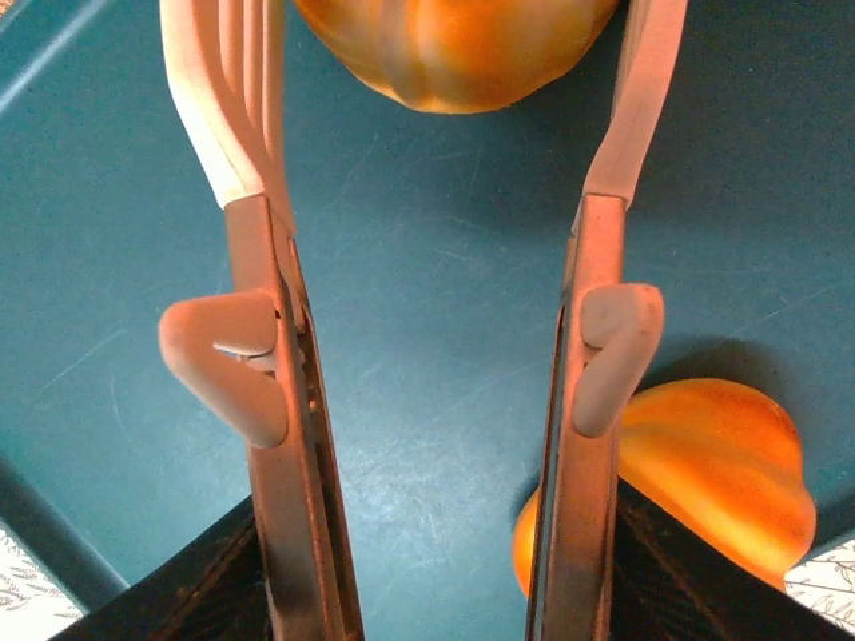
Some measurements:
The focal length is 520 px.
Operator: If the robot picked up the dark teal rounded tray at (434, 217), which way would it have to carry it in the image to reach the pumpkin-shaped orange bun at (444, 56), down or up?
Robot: up
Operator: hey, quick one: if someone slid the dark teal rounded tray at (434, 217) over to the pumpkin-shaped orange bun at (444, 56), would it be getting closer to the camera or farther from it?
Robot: closer
